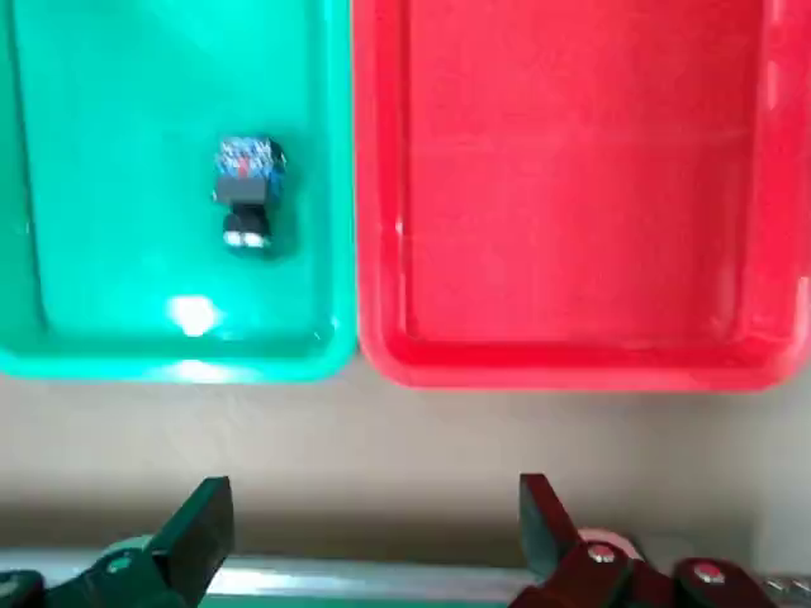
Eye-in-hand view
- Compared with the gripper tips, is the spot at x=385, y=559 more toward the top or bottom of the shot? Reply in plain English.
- The spot at x=385, y=559 is nearer the bottom of the shot than the gripper tips.
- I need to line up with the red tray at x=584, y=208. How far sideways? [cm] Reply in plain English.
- Just about 11.9 centimetres right.
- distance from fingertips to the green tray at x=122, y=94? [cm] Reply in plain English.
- approx 32.0 centimetres
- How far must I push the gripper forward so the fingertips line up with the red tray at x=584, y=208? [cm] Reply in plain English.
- Around 16.4 centimetres to go.
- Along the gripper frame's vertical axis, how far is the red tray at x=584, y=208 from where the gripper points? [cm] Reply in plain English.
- About 9.8 centimetres up.
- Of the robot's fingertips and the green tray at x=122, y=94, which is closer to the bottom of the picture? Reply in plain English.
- The robot's fingertips are nearer the bottom of the picture than the green tray at x=122, y=94.
